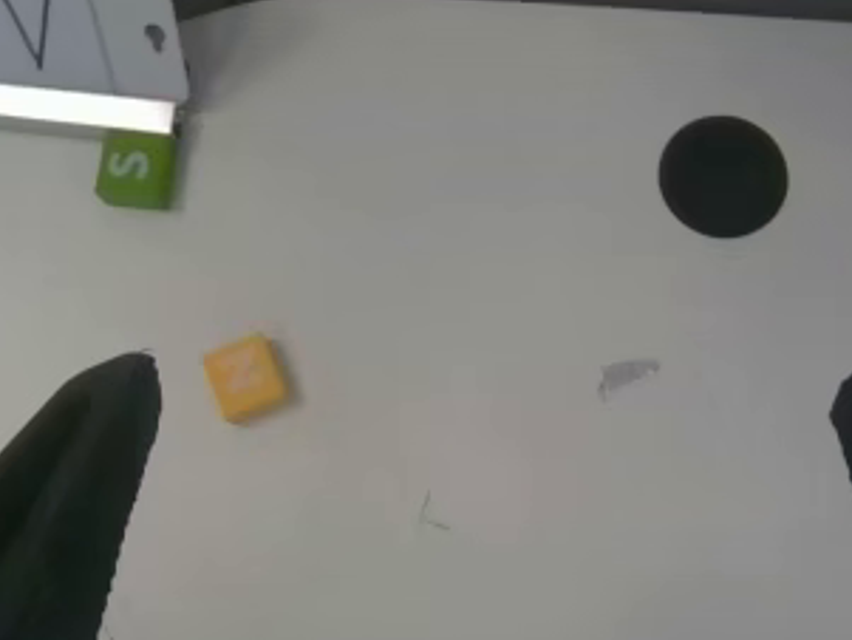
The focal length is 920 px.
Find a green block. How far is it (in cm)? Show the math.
Location: (137, 165)
Edge pixels: (101, 167), (174, 173)
Size in pixels = √((174 - 101)² + (173 - 167)²) = 73 px
True size ≈ 3.3 cm
Distance from the camera = focal length · true size / size in pixels = 920 · 3.3 / 73 = 41.6 cm
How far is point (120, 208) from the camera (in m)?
0.424
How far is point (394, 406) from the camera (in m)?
0.408
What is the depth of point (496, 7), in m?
0.434
